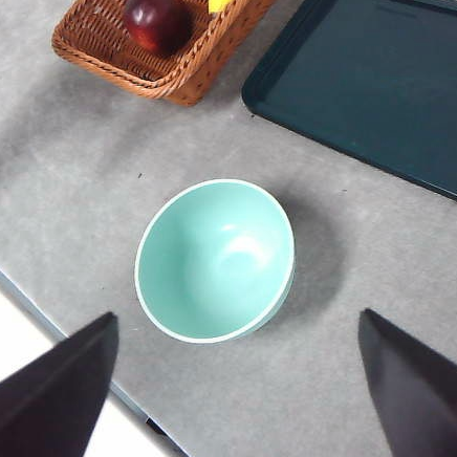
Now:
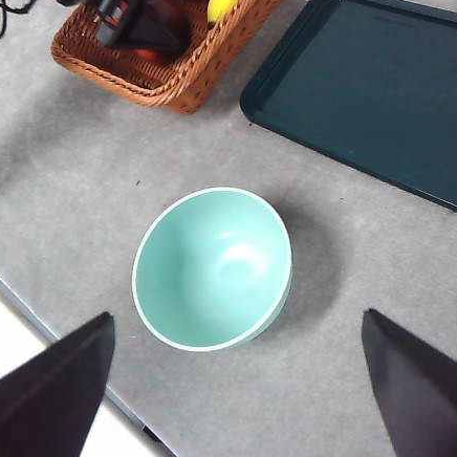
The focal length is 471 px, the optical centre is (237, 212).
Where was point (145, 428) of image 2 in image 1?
[148, 420]
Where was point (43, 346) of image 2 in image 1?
[47, 341]
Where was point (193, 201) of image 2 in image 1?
[195, 193]
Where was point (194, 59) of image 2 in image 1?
[195, 50]
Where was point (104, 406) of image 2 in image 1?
[109, 400]
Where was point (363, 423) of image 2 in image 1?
[366, 414]
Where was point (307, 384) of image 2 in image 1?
[310, 375]
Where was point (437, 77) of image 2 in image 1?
[441, 67]
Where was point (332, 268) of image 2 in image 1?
[335, 260]
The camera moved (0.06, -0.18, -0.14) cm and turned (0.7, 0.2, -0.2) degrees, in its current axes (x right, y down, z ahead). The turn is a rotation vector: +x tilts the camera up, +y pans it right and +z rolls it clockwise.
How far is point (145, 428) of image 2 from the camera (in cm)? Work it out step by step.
Match in image 1: (148, 420)
Lens distortion: small
With the camera's turn undone = (148, 420) rotated by (-0.7, -0.2, 0.2) degrees = (145, 427)
Shift in y = 427 - 428 = -1 px, too small to triangulate
Depth by eye ≈ 36.4 cm
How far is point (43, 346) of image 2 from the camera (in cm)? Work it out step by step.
Match in image 1: (47, 341)
Lens distortion: small
With the camera's turn undone = (47, 341) rotated by (-0.7, -0.2, 0.2) degrees = (44, 347)
Shift in x = 44 - 43 = 1 px, too small to triangulate
Depth by eye ≈ 41.5 cm
